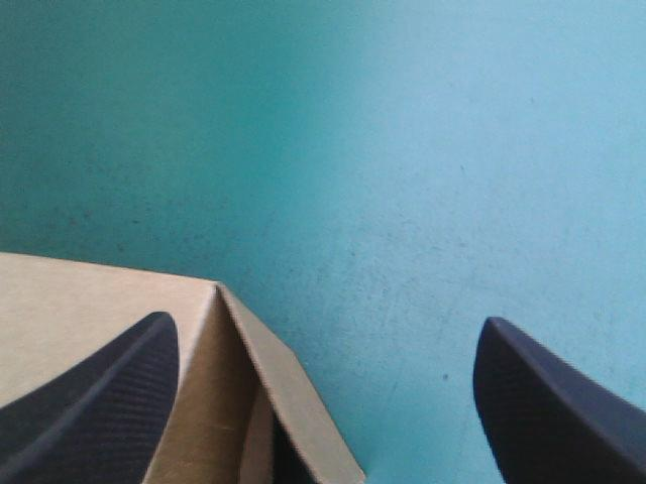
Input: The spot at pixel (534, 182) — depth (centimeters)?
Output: 40.6 centimeters
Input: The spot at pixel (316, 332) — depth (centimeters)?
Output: 38.7 centimeters
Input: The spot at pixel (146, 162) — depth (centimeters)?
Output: 46.6 centimeters
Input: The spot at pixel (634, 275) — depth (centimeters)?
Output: 37.0 centimeters
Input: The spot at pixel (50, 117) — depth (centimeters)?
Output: 50.2 centimeters
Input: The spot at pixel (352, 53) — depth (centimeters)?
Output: 47.9 centimeters
